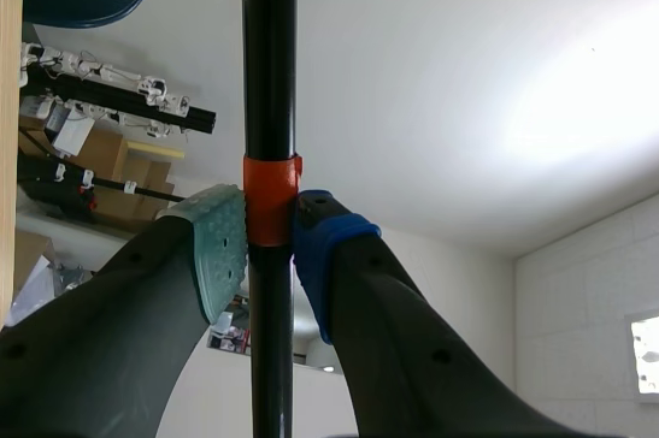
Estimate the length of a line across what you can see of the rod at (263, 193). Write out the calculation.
True size ~ 1.2 cm
Edges: (245, 193), (296, 193)
Size in the image = 296 - 245 = 51 px
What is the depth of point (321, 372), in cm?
247.3
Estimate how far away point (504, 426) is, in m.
0.05
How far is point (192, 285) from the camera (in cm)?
8.7
